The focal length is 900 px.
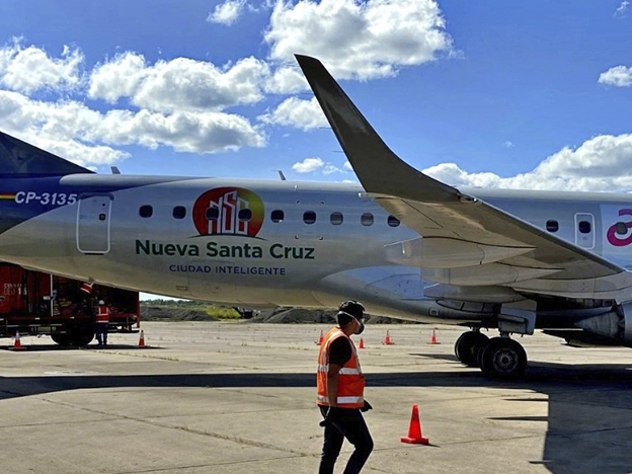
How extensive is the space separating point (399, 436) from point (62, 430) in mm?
3436

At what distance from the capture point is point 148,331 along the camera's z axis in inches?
1745

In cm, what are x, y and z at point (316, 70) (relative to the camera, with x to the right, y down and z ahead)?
(2, -186, 1016)

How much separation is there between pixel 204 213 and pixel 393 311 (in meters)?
3.80

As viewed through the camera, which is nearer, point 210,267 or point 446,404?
point 446,404

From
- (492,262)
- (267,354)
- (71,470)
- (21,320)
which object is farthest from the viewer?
(21,320)

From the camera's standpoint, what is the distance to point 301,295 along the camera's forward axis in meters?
16.6

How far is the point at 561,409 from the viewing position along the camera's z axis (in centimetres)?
1122

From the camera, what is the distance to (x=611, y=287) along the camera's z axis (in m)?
14.5

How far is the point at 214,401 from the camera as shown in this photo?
1228 centimetres

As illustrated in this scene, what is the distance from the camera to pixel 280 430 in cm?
956

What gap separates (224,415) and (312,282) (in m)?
5.81

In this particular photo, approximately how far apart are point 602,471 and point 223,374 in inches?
414

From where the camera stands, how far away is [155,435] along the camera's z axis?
9285 mm

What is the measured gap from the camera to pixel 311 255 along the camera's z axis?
53.5ft

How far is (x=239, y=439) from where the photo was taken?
29.6 ft

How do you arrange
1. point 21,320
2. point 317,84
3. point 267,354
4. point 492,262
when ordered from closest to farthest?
point 317,84
point 492,262
point 267,354
point 21,320

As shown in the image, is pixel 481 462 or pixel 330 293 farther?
pixel 330 293

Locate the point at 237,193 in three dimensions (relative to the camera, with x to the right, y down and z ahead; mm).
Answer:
(-1390, -780, 16639)

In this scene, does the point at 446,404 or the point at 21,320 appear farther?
the point at 21,320

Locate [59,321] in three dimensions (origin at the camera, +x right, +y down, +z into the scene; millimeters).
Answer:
(-7888, 2629, 29422)

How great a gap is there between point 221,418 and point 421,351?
14.6 m

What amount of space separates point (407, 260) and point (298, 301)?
2790mm
